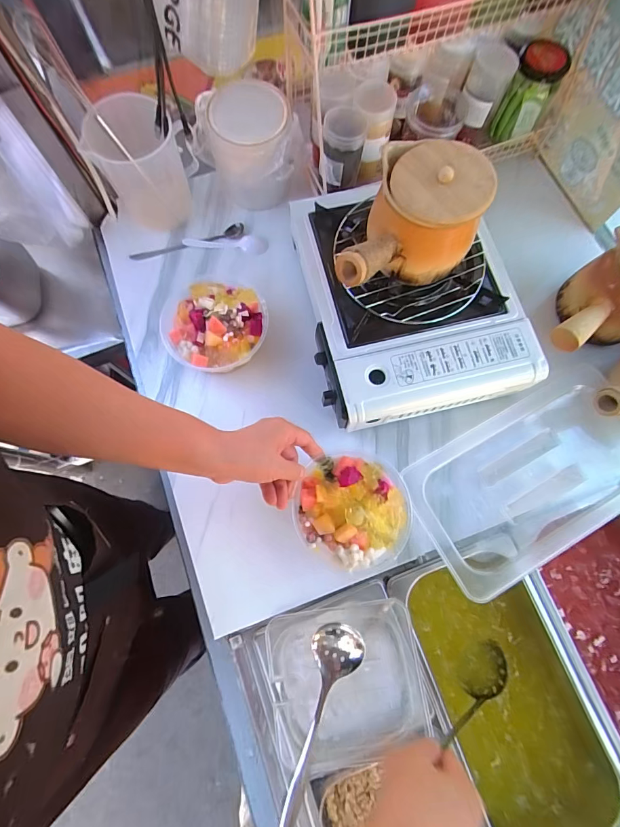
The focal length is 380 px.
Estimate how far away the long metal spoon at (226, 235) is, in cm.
61.1
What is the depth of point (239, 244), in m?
0.608
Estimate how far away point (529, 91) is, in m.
0.570
